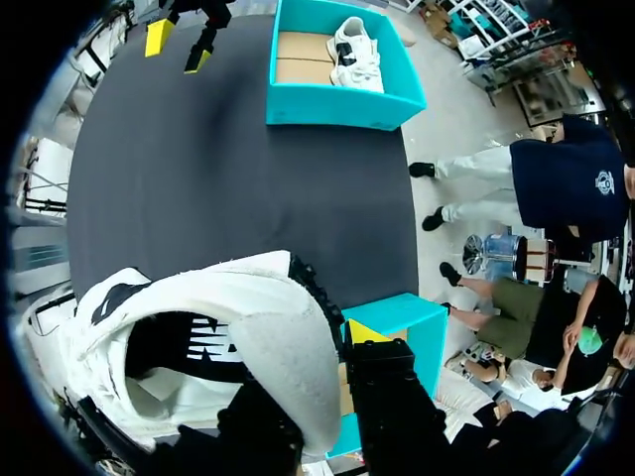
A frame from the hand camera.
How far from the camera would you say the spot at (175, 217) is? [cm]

Approximately 31.9 centimeters

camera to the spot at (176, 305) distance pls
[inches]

Approximately 2.6 inches

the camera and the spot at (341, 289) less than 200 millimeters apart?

No

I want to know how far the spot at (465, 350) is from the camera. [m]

Approximately 1.776 meters

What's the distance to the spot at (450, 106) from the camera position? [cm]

Approximately 153.8 centimeters

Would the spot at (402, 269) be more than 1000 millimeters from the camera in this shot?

No

